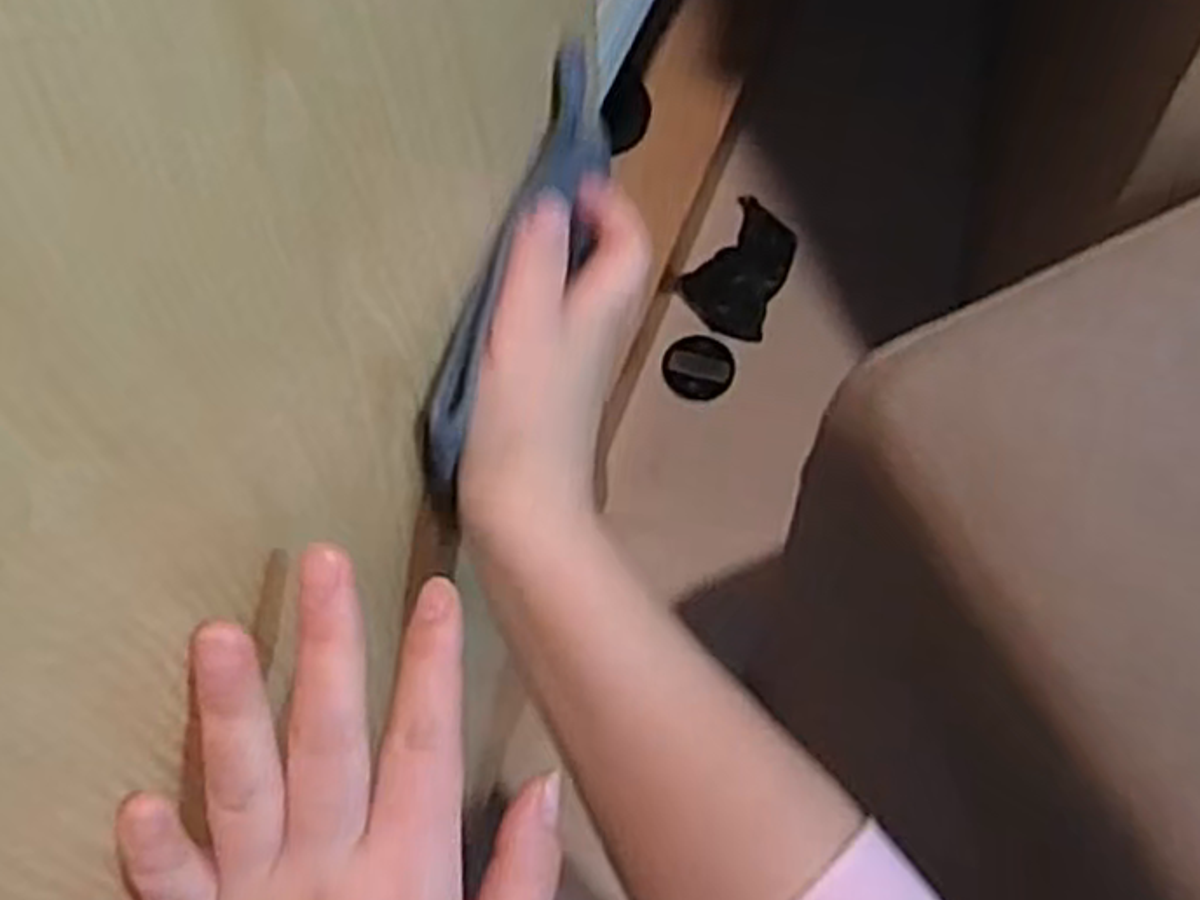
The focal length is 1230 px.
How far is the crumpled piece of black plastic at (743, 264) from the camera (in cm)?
103.3
